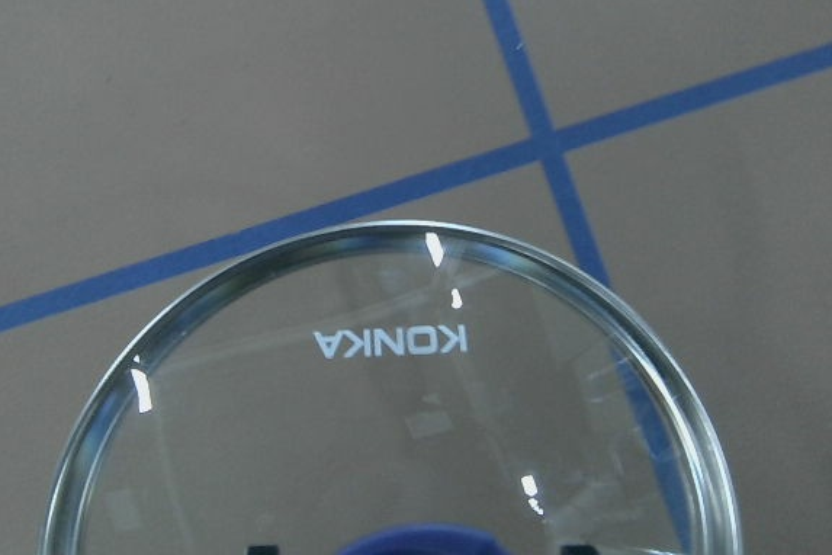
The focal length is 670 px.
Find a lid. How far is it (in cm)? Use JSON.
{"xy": [401, 387], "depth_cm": 21.6}
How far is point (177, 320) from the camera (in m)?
0.204
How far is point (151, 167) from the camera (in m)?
0.280
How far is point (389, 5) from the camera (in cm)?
28.4
